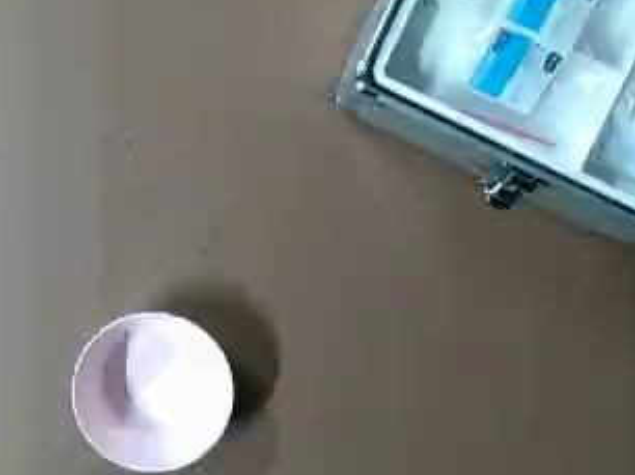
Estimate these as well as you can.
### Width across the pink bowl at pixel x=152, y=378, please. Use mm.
about 122 mm

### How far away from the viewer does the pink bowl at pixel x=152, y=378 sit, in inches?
about 25 in

